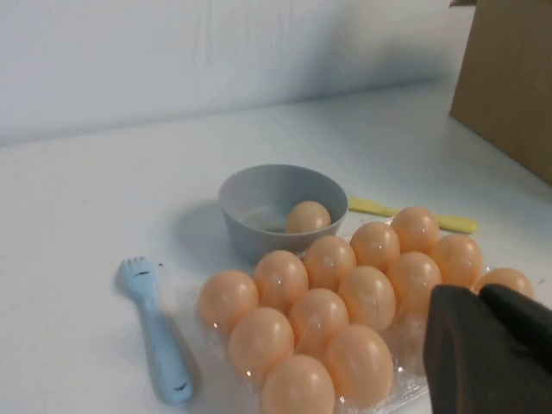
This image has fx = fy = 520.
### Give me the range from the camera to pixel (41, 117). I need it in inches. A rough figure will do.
26 in.

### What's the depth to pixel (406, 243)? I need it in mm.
443 mm.

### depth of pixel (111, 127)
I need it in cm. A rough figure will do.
71 cm.

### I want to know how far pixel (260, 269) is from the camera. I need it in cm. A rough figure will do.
40 cm.

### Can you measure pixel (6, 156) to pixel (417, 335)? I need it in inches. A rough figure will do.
21 in.

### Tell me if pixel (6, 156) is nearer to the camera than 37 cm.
No.

